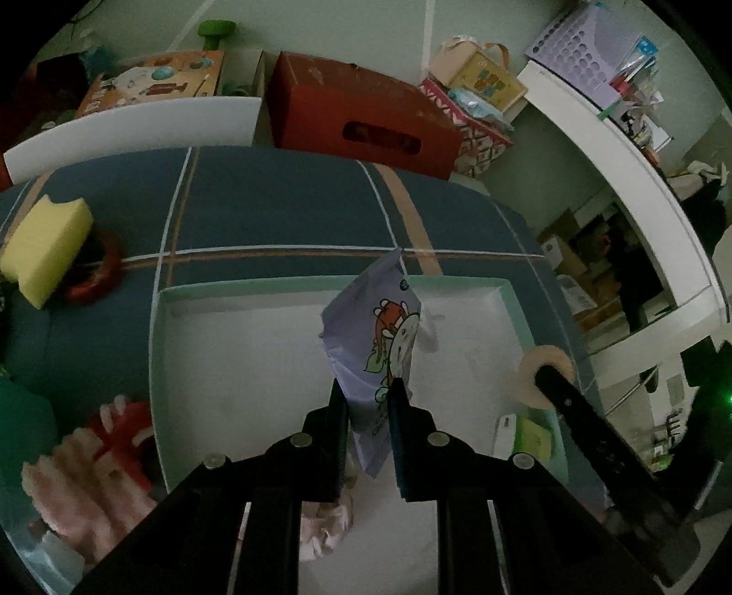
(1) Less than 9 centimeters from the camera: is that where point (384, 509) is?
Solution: No.
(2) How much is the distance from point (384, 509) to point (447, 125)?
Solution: The distance of point (384, 509) from point (447, 125) is about 56.3 centimeters.
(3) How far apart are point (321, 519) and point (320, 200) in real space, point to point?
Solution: Between point (321, 519) and point (320, 200), the distance is 24.8 centimeters.
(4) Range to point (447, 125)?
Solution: Point (447, 125) has a depth from the camera of 41.8 centimeters.
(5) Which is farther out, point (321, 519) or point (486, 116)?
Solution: For point (321, 519) versus point (486, 116), the deeper object is point (486, 116).
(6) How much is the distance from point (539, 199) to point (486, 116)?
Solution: Taking depth into account, point (539, 199) and point (486, 116) are 88.1 centimeters apart.
